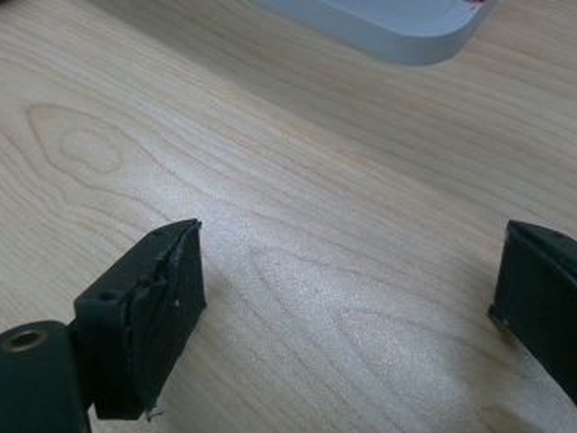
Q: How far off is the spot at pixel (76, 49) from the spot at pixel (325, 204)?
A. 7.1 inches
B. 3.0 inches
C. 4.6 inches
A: C.
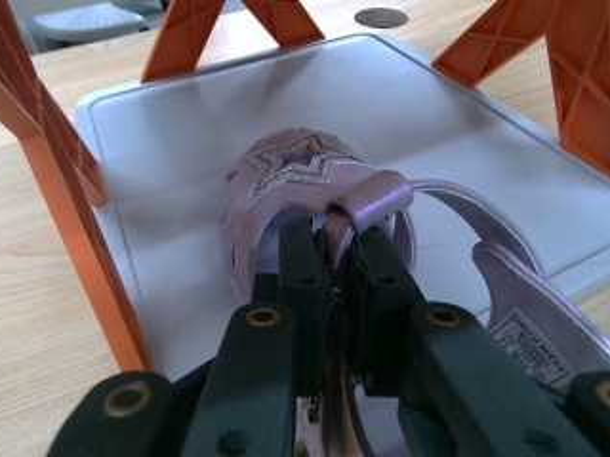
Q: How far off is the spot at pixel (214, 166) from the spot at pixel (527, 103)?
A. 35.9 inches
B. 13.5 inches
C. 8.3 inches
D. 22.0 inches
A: C.
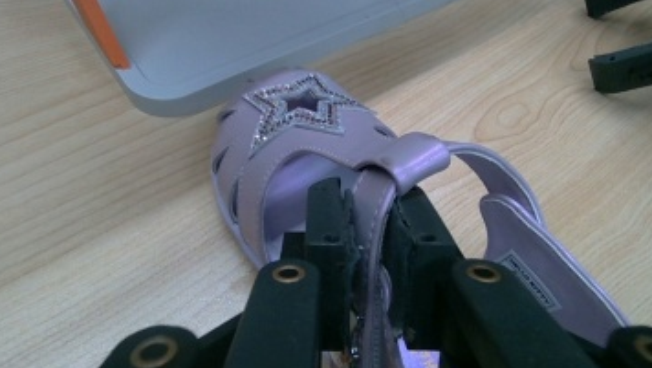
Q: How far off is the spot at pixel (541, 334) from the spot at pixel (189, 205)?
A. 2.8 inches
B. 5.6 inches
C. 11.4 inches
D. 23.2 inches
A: B.
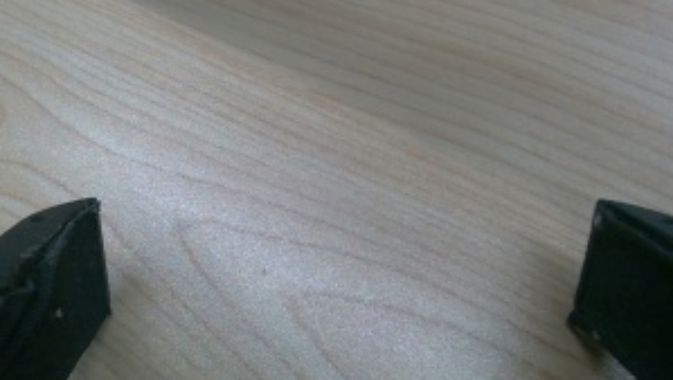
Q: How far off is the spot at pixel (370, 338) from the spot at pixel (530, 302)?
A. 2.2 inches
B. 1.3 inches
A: B.
